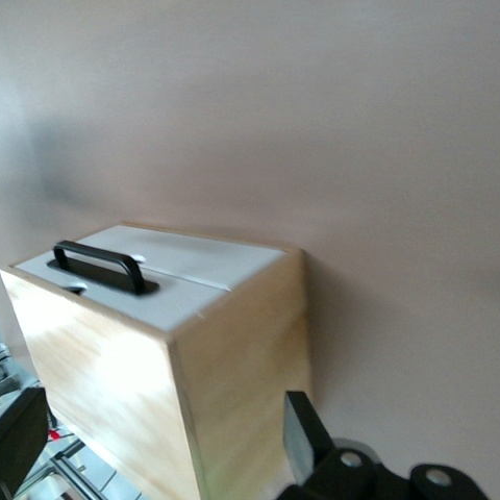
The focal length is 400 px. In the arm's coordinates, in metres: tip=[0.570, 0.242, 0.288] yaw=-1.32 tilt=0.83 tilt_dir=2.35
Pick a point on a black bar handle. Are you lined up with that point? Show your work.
Black bar handle: pixel (61, 247)
Going straight down, the gripper lands at: (407, 203)
Error right in the image ≈ -0.324 m
Error up in the image ≈ -0.097 m
Image right, in the arm's axes = (cos(yaw), sin(yaw)) = (cos(-1.32), sin(-1.32)) = (0.248, -0.969)
Image up, in the arm's axes = (-sin(yaw), cos(yaw)) = (0.969, 0.248)
Move = error right × image right + error up × image up = -0.324 × (0.248, -0.969) + (-0.097) × (0.969, 0.248) = (-0.174, 0.290) m
Goal = tip + move = (0.570, 0.242) + (-0.174, 0.290) = (0.396, 0.532) m
Length of the move = √((-0.174)² + 0.290²) = 0.338 m
Lined up (within 0.02 m)? 0.338 ≥ 0.02, so no
